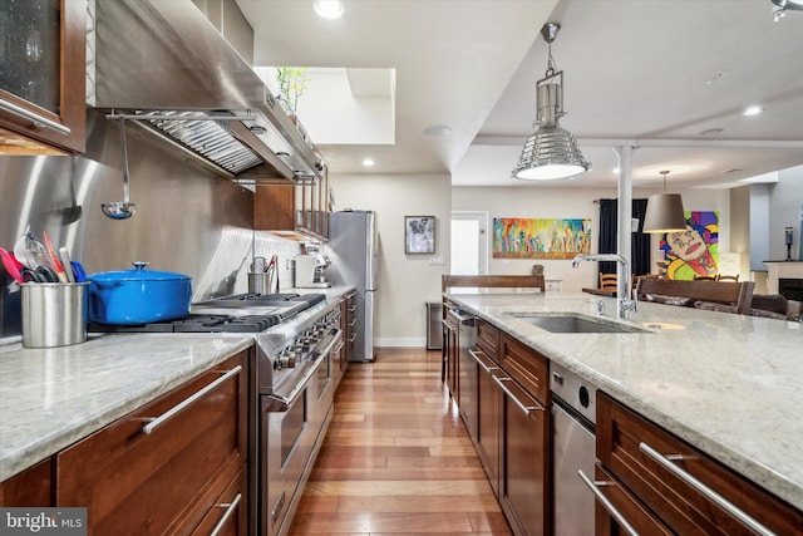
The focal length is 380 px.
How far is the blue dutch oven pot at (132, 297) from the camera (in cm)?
112.1
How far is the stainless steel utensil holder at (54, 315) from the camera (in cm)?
94.4
